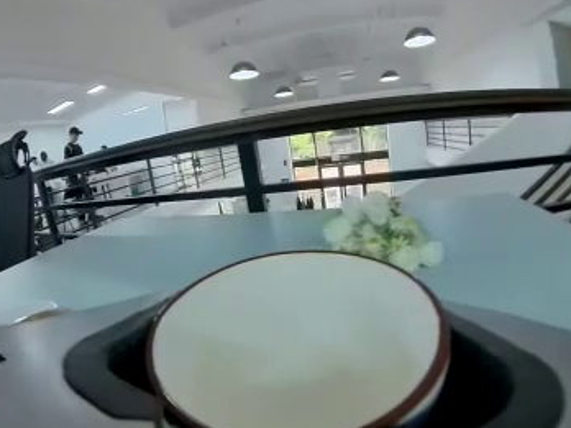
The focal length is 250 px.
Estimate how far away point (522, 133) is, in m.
1.792
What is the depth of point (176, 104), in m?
5.373
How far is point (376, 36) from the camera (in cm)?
488.1
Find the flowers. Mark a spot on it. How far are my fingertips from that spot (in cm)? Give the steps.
Where the fingertips would meet: pixel (284, 296), depth ≈ 10.7 cm
Flowers: pixel (383, 233), depth ≈ 32.1 cm
Forward = object depth - fingertip depth = 32.1 - 10.7 = 21.4 cm
Right of the fingertips ≈ 11.9 cm
Down from the fingertips ≈ 1.9 cm
Distance = sqrt(forward^2 + right^2 + down^2) = sqrt(21.4^2 + 11.9^2 + 1.9^2) = 24.6 cm
